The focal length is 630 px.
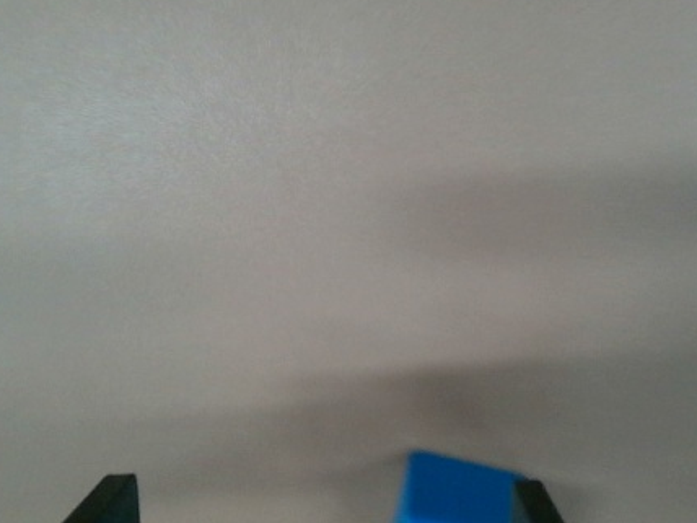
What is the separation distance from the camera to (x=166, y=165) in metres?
0.243

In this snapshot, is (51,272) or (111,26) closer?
(111,26)

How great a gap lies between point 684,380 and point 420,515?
0.378ft

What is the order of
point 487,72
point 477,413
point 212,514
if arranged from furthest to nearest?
point 212,514, point 477,413, point 487,72

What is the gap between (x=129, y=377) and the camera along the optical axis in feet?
0.855

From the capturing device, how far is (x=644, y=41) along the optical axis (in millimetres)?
216

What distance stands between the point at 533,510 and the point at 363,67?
16.1cm

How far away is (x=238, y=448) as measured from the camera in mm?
261

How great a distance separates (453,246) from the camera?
237 mm

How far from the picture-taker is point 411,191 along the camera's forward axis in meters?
0.235

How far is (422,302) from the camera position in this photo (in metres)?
0.242

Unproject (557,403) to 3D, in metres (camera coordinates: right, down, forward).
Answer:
(0.082, 0.056, 0.243)

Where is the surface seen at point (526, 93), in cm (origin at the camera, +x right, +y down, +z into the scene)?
(6.4, -6.0, 22.4)

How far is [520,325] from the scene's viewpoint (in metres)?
0.239

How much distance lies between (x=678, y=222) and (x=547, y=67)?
0.074 meters

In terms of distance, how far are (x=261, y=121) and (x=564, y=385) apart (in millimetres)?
154

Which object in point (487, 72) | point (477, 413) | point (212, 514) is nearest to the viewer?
point (487, 72)

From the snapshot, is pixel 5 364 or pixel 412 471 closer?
pixel 412 471

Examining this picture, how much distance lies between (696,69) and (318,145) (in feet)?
0.449

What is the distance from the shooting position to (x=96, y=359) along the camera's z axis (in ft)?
0.855

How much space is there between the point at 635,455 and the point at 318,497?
0.424 feet

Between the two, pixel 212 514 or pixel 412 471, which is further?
pixel 212 514

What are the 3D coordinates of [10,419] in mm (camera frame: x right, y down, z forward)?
(-143, 67, 270)
